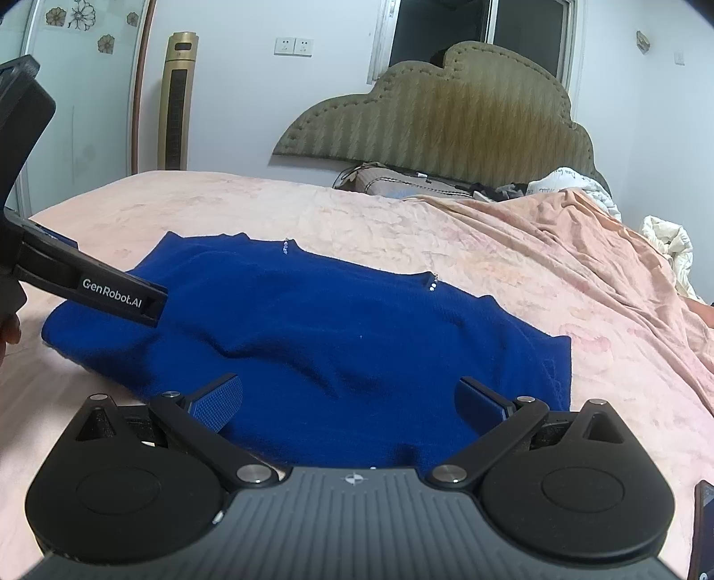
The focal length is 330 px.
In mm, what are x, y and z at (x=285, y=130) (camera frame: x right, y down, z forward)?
(-313, -783, 1376)

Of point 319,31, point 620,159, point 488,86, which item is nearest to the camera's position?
point 319,31

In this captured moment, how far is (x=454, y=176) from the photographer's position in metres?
1.542

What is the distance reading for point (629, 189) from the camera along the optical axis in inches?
64.80

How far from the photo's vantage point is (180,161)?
116.2 centimetres

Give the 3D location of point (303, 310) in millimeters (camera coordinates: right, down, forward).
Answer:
(-43, 9, 281)

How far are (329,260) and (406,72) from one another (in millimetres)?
1339

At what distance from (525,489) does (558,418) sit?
0.041 meters

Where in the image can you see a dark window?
[478, 31]

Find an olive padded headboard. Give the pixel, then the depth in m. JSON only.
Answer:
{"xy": [445, 117], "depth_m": 1.375}

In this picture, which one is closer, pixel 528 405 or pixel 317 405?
pixel 528 405

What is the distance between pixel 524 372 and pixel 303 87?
4.954 feet

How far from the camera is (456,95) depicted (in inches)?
52.04

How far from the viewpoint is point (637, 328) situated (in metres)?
0.360

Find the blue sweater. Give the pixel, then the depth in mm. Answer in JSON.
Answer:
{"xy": [339, 339], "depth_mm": 242}

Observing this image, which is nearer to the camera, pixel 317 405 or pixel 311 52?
pixel 317 405

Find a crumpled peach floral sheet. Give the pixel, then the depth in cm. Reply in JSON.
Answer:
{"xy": [513, 268], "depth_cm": 49.5}

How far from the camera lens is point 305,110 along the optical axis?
1.339 m

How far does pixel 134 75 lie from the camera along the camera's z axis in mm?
1049

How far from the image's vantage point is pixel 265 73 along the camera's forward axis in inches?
48.28

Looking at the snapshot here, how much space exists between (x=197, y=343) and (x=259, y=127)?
4.676 feet
